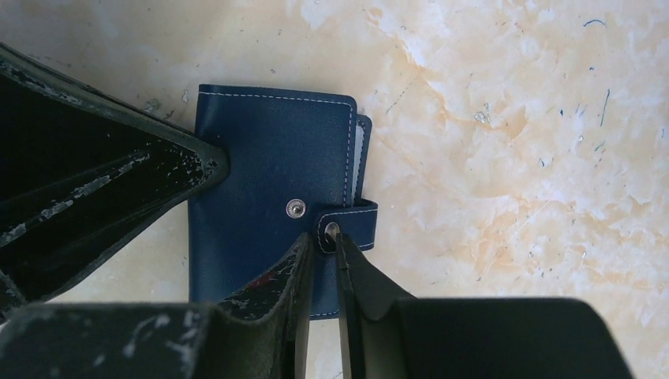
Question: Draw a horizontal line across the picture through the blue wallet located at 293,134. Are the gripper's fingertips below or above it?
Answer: below

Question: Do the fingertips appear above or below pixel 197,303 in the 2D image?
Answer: above

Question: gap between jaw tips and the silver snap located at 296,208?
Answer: 1.9 cm

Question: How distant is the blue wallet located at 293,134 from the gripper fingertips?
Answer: 4.7 cm

